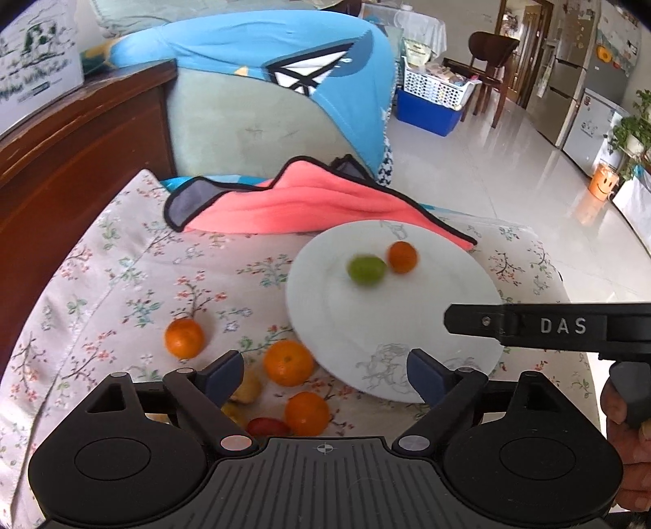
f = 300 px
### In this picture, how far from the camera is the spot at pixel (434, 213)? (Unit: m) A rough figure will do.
Looks like 0.38 m.

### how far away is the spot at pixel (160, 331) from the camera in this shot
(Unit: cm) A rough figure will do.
Roughly 23 cm from the viewpoint.

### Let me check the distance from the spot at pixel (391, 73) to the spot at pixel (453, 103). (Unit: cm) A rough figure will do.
Looks like 139 cm.

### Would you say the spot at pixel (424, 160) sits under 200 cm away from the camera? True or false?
true

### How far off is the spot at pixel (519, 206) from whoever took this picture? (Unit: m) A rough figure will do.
Roughly 1.12 m.

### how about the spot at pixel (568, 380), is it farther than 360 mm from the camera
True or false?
false

